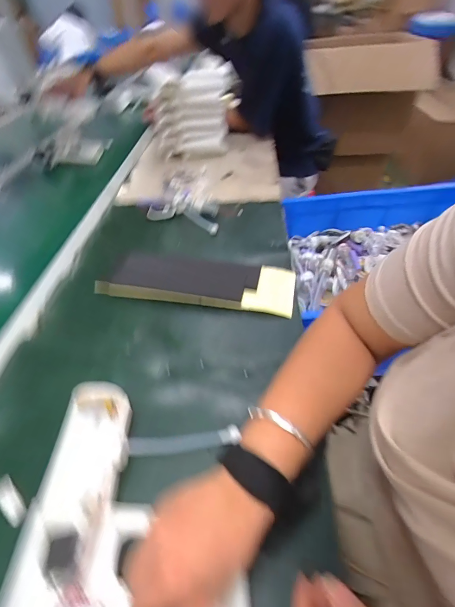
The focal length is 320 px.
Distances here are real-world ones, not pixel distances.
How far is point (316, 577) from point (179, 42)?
137.6 cm

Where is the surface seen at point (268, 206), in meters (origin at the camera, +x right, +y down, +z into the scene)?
(0.095, -0.221, 0.719)

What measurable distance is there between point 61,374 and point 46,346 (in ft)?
0.160

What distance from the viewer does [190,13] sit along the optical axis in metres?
0.910

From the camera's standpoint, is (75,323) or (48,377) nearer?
(48,377)

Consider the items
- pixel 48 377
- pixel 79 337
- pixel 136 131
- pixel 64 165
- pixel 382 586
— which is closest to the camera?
pixel 382 586

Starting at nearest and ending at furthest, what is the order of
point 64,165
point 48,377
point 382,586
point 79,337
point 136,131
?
point 382,586 < point 48,377 < point 79,337 < point 64,165 < point 136,131

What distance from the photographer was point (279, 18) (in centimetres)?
85.3

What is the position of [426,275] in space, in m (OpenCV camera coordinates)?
(0.150, -0.021, 0.237)

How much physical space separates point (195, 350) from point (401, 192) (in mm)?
728

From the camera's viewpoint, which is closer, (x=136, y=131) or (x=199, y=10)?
(x=199, y=10)

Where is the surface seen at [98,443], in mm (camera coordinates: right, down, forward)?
(-131, 142, 321)

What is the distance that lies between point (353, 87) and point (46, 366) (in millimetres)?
1587

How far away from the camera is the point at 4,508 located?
12.10 inches

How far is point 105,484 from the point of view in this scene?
295 millimetres

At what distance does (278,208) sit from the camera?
72.1cm

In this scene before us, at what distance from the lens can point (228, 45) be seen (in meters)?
0.965

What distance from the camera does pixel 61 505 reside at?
284 millimetres

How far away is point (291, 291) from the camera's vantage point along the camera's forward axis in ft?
1.665

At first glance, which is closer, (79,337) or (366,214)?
(79,337)

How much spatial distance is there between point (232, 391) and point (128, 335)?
0.178 m

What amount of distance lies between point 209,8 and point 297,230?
2.073 feet

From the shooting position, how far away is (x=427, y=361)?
0.228m
